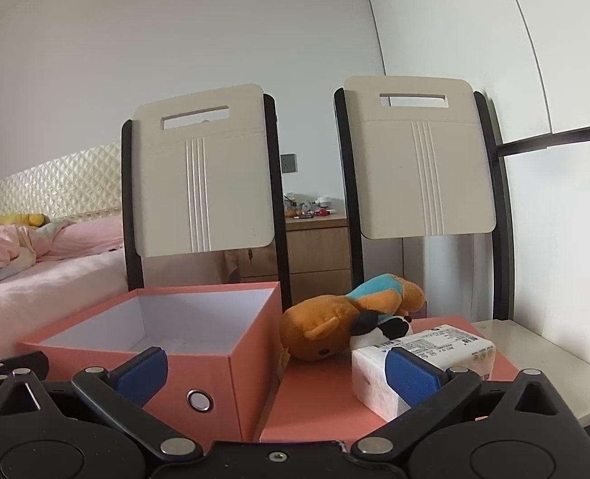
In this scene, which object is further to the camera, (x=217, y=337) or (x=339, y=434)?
(x=217, y=337)

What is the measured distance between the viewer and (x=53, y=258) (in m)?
0.990

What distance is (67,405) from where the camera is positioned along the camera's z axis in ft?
0.213

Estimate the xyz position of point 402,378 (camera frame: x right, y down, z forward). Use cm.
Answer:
(4.0, 4.9, 11.1)

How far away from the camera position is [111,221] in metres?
1.095

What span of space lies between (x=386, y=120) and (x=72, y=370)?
64.9 centimetres

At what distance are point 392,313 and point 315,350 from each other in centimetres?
10.5

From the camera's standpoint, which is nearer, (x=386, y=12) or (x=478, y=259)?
(x=478, y=259)

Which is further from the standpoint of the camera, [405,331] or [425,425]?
[405,331]

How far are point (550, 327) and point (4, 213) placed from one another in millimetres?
2353

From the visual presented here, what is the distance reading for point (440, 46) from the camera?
31.21 inches

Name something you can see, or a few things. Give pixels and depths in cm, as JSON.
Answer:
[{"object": "white tissue pack", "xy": [453, 346], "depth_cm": 29.9}, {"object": "wooden nightstand", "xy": [316, 249], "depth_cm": 108.3}, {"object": "small black-and-white plush", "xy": [379, 328], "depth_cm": 39.2}, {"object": "pink lid", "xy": [311, 398], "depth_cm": 33.6}, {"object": "orange plush toy", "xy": [320, 326], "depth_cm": 37.1}]

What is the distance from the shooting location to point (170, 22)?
1410 mm

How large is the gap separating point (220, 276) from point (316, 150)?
0.694 meters

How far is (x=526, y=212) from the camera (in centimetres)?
53.0

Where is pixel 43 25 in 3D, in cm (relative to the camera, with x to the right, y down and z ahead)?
(-161.5, -147.3, 140.6)

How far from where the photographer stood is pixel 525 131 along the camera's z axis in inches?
19.95

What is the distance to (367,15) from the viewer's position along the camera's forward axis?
137.4 cm
